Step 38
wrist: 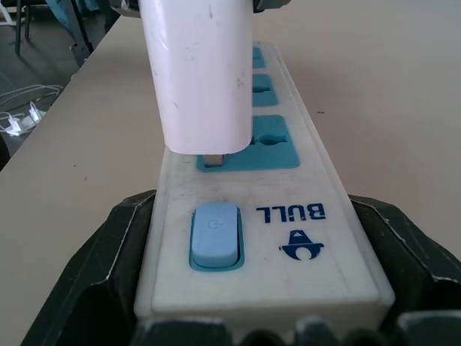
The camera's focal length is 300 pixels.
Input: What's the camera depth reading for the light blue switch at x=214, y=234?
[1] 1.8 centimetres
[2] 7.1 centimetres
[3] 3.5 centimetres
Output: [2]
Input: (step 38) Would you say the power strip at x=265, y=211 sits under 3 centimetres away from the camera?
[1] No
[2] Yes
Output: [1]
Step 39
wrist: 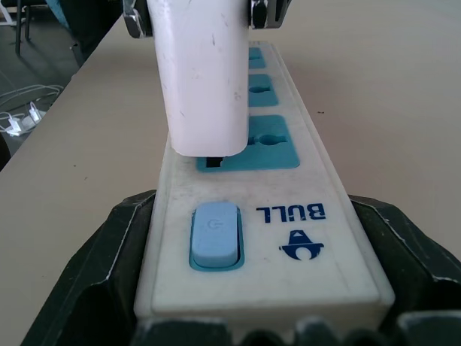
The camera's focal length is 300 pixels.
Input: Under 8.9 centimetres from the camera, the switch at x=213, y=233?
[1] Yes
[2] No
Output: [1]
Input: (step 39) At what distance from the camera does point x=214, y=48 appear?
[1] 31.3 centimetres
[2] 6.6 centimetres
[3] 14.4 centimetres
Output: [2]
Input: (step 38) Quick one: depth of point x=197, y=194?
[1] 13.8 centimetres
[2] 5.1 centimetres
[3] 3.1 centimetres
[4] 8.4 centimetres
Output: [4]
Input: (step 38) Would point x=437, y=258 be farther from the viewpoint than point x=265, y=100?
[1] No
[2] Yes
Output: [1]
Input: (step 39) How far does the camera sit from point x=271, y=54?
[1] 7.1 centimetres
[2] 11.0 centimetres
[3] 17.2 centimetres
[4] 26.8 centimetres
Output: [3]
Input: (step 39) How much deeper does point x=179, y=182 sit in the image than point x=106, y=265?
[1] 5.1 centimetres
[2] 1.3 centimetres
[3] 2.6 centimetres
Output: [3]
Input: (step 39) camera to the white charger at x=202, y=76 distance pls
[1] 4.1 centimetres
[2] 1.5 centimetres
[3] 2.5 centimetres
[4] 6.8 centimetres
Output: [4]
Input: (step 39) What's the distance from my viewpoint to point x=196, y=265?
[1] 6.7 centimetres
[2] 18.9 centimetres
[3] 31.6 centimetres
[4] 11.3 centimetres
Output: [1]
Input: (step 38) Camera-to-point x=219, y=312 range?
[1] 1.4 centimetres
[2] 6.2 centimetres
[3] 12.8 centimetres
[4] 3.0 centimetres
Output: [2]
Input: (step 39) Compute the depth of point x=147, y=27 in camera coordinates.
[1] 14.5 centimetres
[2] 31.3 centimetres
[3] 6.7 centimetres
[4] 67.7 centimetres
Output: [3]
